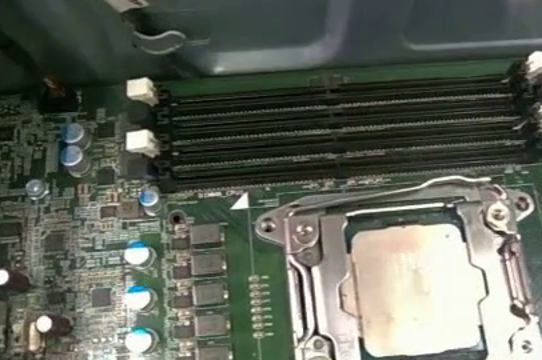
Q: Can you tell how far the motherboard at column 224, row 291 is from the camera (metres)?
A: Approximately 0.182 metres
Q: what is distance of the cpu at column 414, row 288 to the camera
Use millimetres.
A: Approximately 179 millimetres
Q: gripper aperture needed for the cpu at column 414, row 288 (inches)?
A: Approximately 1.8 inches
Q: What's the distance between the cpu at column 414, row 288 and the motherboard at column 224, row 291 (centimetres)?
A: Approximately 6.5 centimetres
